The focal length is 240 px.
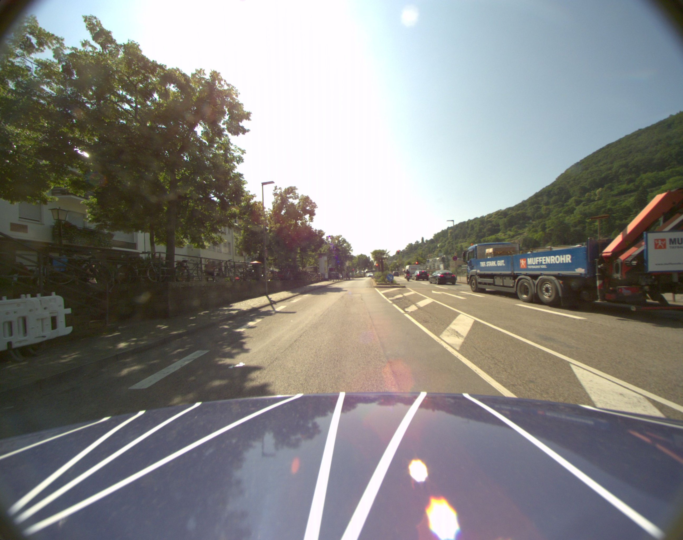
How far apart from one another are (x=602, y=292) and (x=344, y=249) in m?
40.3

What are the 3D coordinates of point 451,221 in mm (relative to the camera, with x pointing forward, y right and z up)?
(28583, 12939, 6066)

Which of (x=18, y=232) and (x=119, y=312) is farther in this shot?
(x=18, y=232)

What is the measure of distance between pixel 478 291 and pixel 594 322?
7.68m

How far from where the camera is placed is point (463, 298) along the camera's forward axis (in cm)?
1286

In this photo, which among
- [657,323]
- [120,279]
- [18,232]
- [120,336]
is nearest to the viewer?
[120,336]

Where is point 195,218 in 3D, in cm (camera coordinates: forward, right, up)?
(1061, -654, 239)

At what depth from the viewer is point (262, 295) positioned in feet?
48.8

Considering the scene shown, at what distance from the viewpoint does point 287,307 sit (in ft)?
36.7

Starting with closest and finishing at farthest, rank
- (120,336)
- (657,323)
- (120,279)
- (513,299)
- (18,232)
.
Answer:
(120,336) → (657,323) → (120,279) → (513,299) → (18,232)

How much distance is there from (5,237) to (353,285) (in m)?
23.7

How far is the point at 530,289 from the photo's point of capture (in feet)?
32.2

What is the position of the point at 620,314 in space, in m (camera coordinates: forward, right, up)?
(8.04, 9.30, -1.39)

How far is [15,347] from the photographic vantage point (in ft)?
13.7

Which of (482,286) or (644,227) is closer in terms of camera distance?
(644,227)

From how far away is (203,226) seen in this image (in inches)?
422

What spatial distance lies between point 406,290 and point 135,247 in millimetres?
23879

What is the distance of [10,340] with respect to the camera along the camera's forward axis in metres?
4.12

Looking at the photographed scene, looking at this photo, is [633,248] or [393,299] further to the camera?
[393,299]

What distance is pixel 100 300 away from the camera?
730cm

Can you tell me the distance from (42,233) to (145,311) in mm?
14665

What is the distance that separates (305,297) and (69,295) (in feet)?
32.7

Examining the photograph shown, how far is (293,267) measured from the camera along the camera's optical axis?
24833mm
